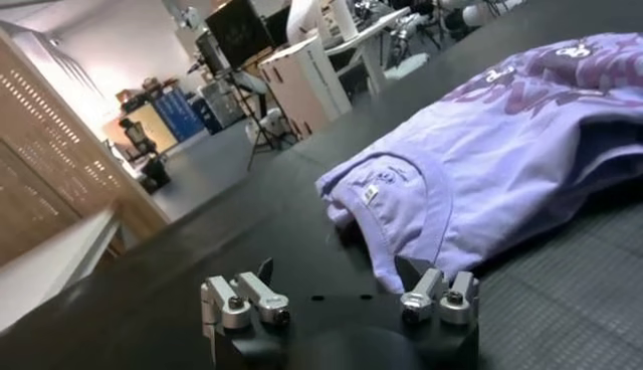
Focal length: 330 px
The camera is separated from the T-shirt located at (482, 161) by 239 mm.
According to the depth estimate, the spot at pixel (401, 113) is 473 mm from the camera.
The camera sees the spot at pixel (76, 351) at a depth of 358 mm.
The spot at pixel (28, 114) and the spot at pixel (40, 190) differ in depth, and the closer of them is the spot at pixel (28, 114).
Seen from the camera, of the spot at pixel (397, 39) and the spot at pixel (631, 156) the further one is the spot at pixel (397, 39).
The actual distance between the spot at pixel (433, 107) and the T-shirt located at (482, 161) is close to 102 mm.
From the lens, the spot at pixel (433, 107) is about 320 mm away.
